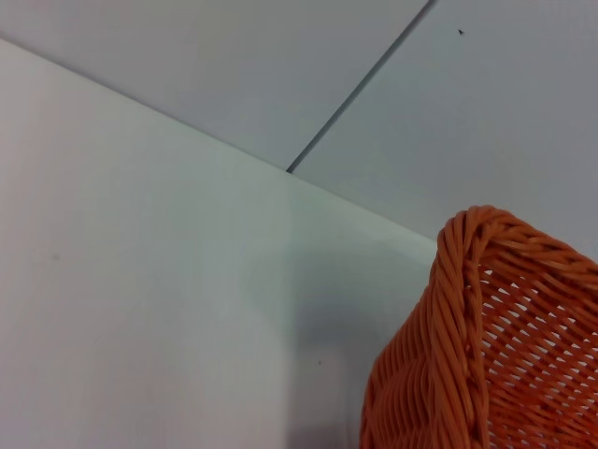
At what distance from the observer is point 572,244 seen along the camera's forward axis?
0.44 m

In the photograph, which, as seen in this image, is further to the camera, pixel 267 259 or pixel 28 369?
pixel 267 259

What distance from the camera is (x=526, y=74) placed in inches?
12.91

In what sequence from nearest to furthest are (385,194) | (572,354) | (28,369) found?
(28,369)
(572,354)
(385,194)

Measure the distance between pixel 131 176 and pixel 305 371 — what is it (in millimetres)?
132

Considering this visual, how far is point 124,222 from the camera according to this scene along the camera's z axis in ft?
0.90

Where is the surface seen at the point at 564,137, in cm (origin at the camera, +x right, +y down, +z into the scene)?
(17.1, -5.7, 36.2)

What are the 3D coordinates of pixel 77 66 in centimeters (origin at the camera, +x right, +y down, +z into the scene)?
(-11.9, -8.8, 31.7)

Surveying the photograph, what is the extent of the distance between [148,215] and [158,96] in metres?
0.09

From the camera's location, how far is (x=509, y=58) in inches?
12.60

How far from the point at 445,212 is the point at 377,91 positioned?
4.70 inches

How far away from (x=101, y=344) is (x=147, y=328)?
0.02 metres

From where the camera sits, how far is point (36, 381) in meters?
0.21

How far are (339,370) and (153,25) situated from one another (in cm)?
20.4

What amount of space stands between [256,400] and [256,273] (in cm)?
7.1

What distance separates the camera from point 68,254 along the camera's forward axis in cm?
24.5

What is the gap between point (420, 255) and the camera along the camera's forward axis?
0.41 meters

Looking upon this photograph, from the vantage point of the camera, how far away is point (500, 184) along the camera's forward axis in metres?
0.39

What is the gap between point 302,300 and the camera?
310 mm

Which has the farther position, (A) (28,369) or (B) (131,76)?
(B) (131,76)

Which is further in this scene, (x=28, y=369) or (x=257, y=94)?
(x=257, y=94)

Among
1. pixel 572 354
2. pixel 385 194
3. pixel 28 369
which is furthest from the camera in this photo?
pixel 385 194

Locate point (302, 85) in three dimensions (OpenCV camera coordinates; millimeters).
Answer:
(5, -81, 328)
